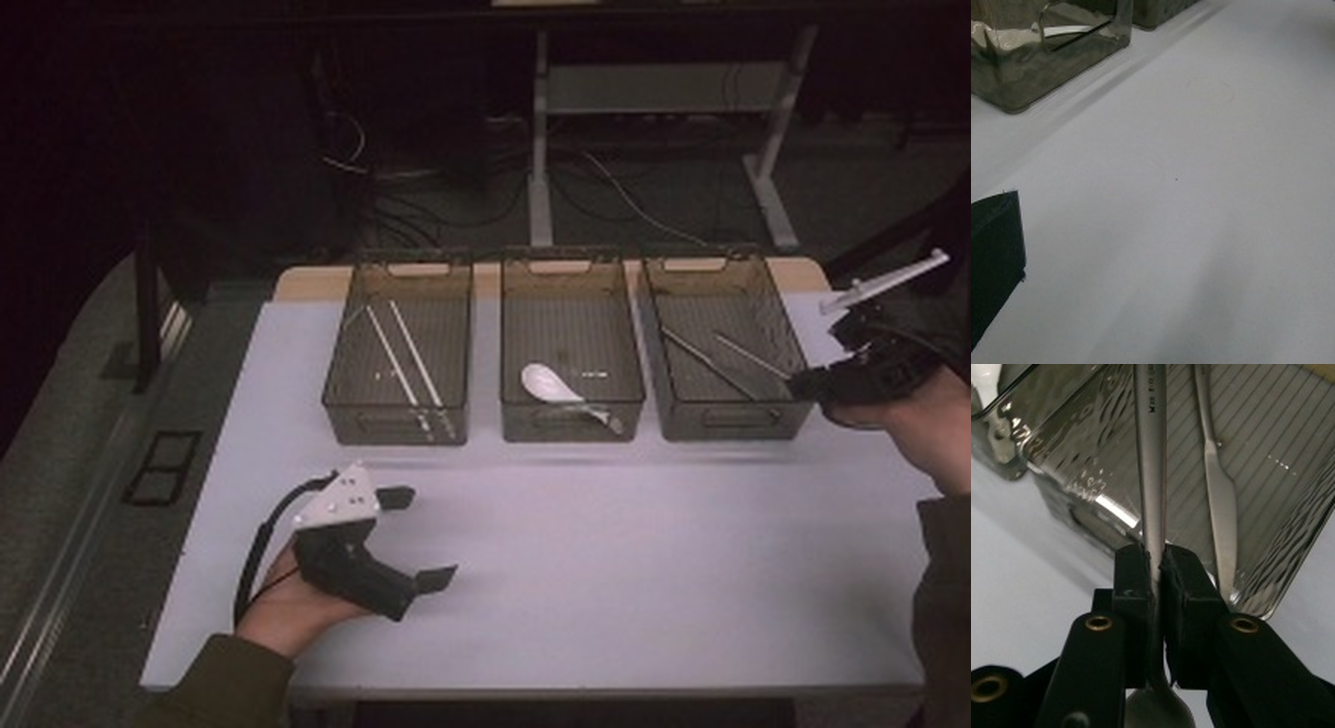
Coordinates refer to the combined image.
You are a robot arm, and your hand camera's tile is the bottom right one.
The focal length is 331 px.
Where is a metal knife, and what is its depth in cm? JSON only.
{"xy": [1219, 493], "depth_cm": 25.0}
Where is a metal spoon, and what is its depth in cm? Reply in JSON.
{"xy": [1150, 455], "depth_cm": 8.5}
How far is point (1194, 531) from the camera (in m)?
0.243
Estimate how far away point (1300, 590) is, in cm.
23.0
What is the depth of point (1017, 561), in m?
0.237
